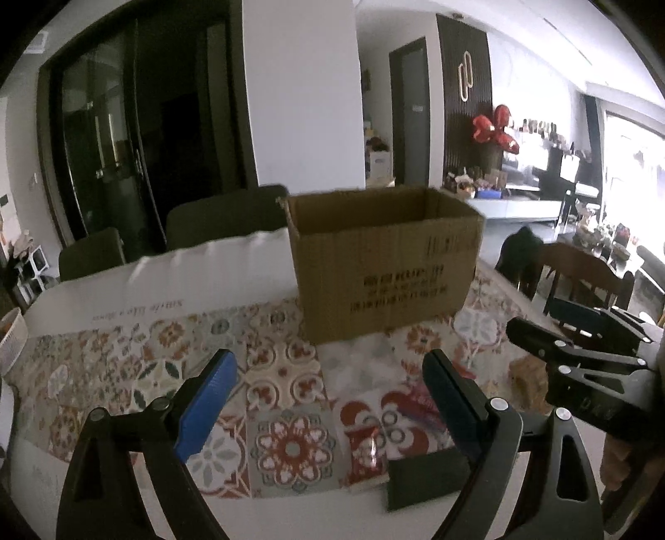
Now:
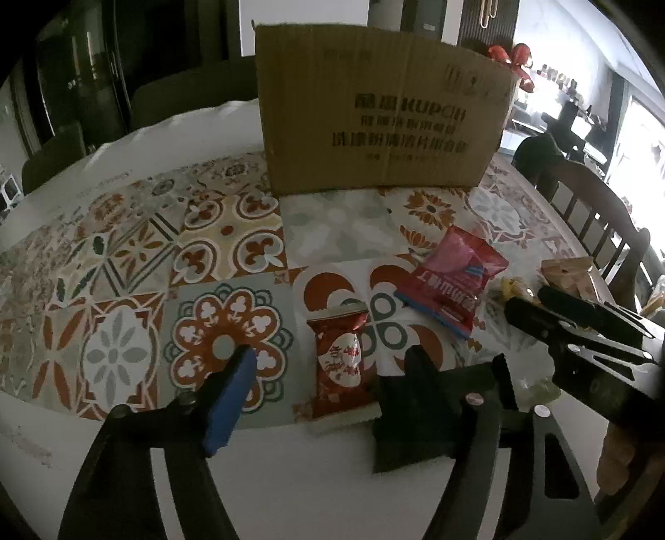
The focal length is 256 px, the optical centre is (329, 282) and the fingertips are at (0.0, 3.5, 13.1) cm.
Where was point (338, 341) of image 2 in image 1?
[363, 442]
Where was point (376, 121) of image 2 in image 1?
[379, 292]
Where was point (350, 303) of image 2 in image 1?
[369, 419]
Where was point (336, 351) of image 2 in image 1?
[361, 448]
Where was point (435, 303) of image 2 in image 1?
[423, 412]
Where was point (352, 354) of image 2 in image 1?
[371, 449]
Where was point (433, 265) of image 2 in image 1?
[422, 387]
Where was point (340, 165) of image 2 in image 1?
[356, 322]
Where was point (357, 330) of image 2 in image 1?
[373, 436]
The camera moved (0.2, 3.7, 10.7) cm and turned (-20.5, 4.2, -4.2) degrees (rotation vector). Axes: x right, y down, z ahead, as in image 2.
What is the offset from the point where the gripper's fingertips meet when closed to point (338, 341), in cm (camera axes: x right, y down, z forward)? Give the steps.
Same point in image 1: (363, 442)
Lens distortion: too large to triangulate
Depth ≈ 12.5 cm
Right of the camera = (x - centre x) × depth / focal length = (338 - 329) × 12.5 / 256 = 0.4 cm
Down from the camera = (y - centre y) × depth / focal length = (341 - 282) × 12.5 / 256 = 2.9 cm
From the fingertips = (right, down, depth) - fingertips = (0.4, 2.9, 12.5) - (0.0, 3.5, 13.1) = (0.4, -0.6, -0.6) cm
Would closing now pinch that exact spot? yes
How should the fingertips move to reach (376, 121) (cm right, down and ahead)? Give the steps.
Same point in image 1: (379, 292)
Lens distortion: too large to triangulate
Depth ≈ 16.8 cm
Right of the camera ≈ 3.6 cm
Down from the camera ≈ -12.5 cm
From the fingertips = (right, down, depth) - fingertips = (3.6, -12.5, 16.8) - (0.0, 3.5, 13.1) = (3.6, -16.0, 3.7) cm
Would closing now pinch that exact spot? no
